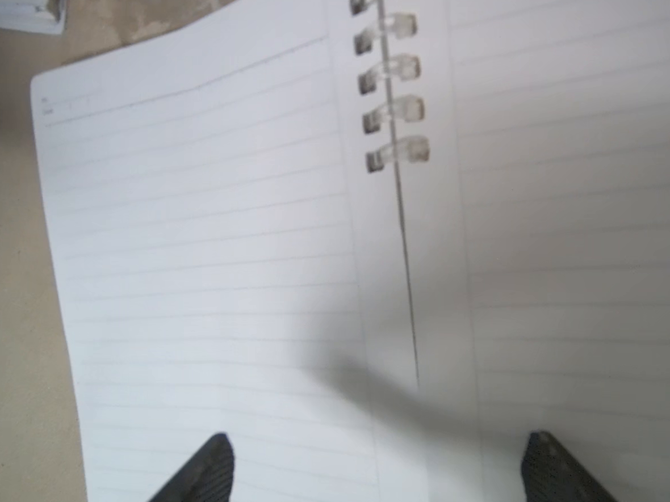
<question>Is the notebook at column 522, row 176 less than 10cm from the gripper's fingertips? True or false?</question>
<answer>true</answer>
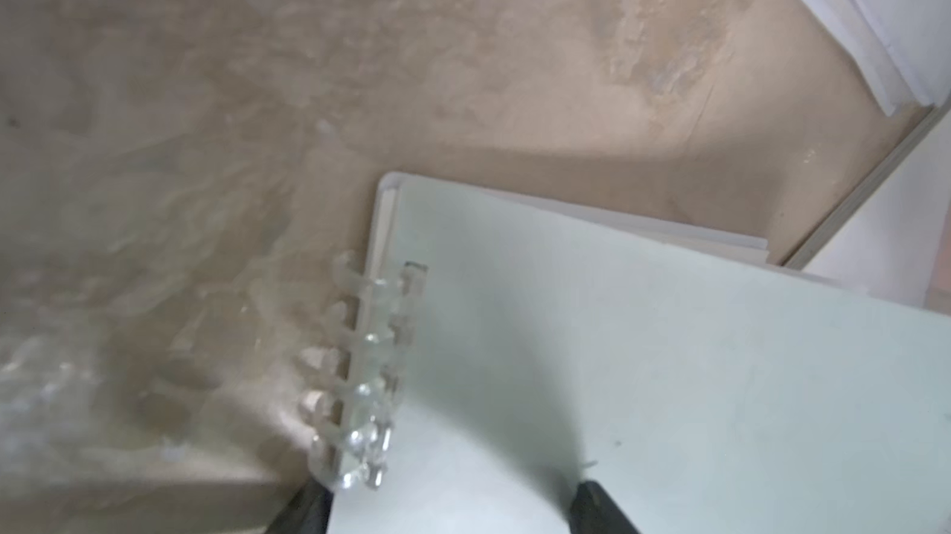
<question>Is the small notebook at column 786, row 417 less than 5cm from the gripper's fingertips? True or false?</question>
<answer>false</answer>
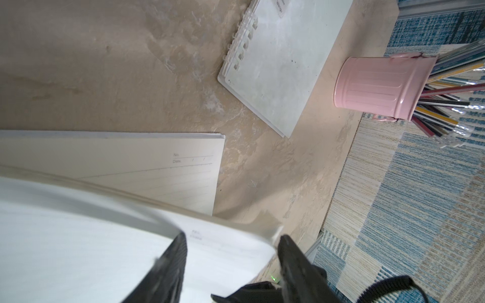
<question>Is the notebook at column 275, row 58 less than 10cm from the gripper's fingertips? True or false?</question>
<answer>false</answer>
